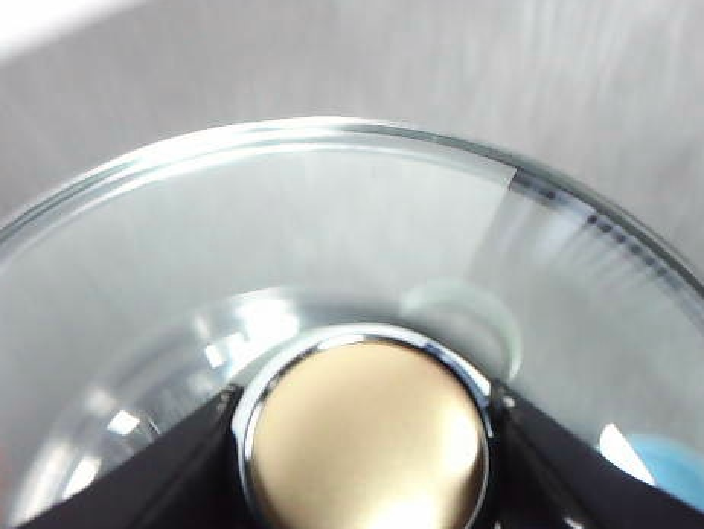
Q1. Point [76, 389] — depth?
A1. Around 18.2 centimeters

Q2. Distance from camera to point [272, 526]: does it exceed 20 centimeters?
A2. No

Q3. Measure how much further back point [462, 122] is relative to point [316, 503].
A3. Around 54.5 centimeters

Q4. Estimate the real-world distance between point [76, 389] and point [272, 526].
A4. Around 10.3 centimeters

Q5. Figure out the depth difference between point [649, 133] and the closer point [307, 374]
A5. Around 53.5 centimeters

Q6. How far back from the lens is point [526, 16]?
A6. Around 73.9 centimeters

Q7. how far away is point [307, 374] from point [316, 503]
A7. Around 2.0 centimeters

